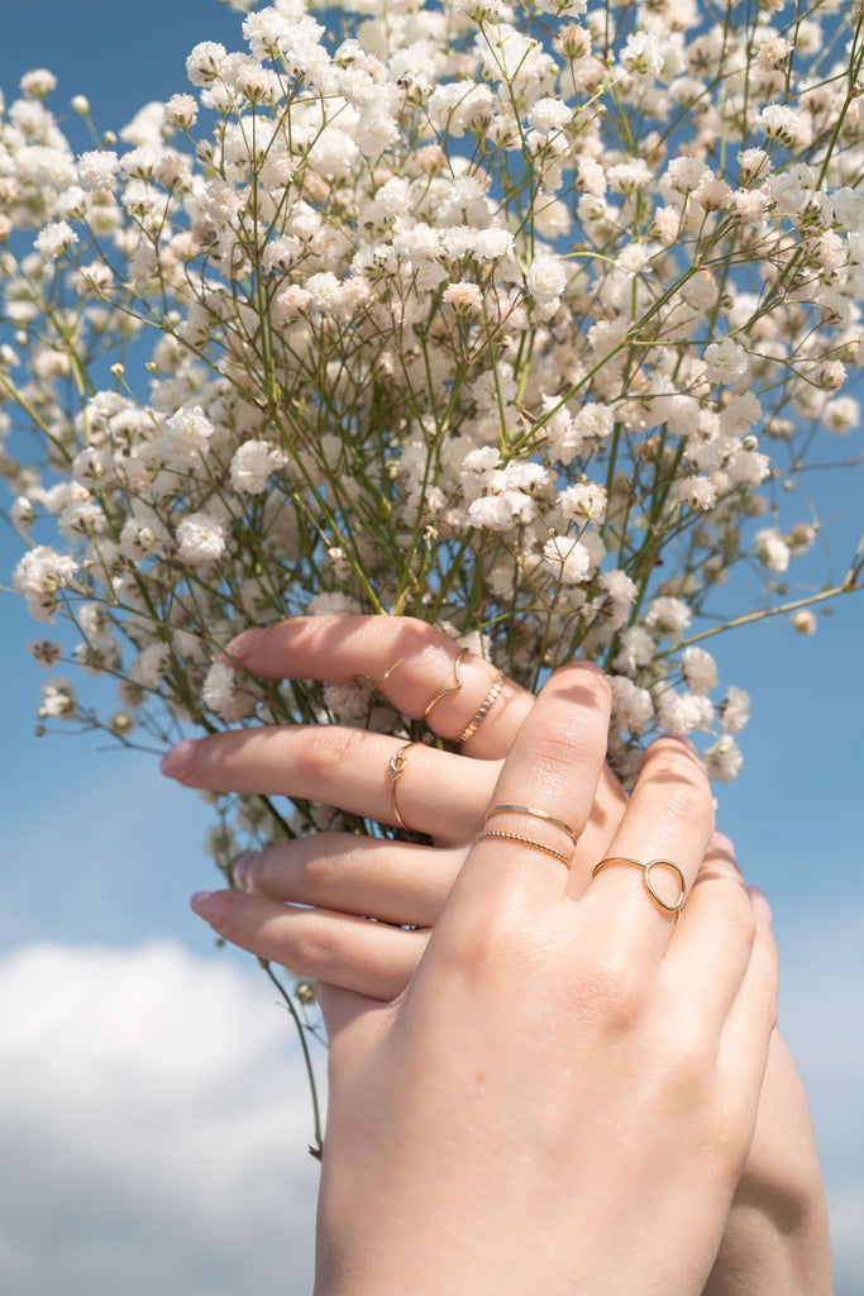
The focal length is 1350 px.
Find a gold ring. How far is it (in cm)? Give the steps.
Position in the image: (526, 844)
Edge pixels: (478, 833), (572, 861)
Size in pixels = sqrt((572 - 478)**2 + (861 - 833)**2) = 98 px
Actual size ~ 1.8 cm
Distance = focal length * actual size / size in pixels = 1350 * 1.8 / 98 = 24.8 cm
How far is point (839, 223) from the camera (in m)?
0.267
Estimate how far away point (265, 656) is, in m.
0.286
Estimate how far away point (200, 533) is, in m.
0.281
